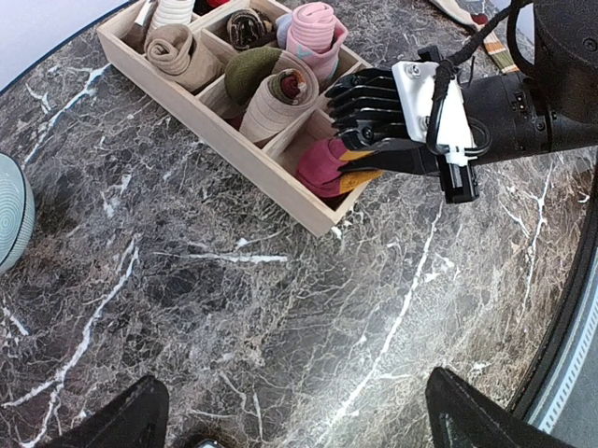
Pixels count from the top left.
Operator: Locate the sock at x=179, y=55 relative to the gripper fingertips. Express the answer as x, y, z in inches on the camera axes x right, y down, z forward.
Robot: (-3.5, -7.4, 5.0)
